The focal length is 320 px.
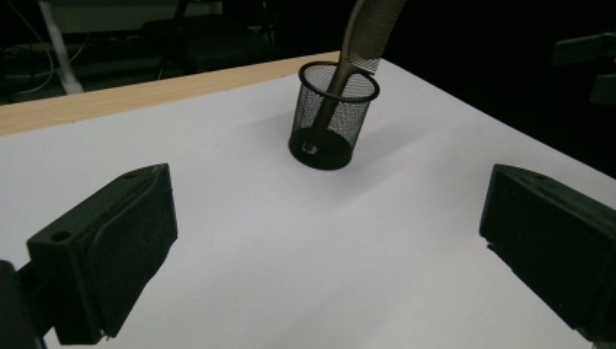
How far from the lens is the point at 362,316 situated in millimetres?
254

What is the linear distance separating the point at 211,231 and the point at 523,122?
0.856 meters

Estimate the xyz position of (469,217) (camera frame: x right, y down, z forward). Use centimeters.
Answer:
(18.8, 4.9, 36.5)

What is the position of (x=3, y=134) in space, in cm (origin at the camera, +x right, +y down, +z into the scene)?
(-33.9, -4.5, 34.9)

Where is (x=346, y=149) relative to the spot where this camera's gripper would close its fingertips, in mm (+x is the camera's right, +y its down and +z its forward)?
(34, -32, 255)

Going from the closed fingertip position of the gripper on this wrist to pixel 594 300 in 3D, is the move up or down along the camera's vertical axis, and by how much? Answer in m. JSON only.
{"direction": "down", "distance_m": 0.023}

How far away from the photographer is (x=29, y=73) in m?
1.483

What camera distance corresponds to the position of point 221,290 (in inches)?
9.76

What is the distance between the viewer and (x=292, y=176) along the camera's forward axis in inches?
14.16

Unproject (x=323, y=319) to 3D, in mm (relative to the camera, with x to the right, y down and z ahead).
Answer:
(12, 113, 246)

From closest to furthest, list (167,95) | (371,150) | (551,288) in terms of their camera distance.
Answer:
(551,288) → (371,150) → (167,95)

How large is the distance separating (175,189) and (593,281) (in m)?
0.315

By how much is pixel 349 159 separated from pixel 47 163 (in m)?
0.318

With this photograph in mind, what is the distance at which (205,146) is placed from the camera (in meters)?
0.371

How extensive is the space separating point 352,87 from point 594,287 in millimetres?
338

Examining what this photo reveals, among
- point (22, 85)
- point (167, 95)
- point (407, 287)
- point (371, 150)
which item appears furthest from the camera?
point (22, 85)

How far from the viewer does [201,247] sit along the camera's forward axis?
27.1cm

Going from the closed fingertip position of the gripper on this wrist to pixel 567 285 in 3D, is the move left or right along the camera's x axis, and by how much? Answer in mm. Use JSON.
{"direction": "right", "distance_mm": 47}

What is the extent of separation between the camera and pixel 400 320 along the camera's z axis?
0.843 feet

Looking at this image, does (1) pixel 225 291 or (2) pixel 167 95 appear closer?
(1) pixel 225 291

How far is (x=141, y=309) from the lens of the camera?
0.226 m

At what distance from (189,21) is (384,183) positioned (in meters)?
1.146

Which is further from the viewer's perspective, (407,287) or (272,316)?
(407,287)

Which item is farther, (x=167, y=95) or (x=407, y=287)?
(x=167, y=95)

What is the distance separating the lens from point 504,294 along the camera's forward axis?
29.5 cm

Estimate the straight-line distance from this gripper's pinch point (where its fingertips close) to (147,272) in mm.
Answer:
64

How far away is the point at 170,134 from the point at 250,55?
83.2cm
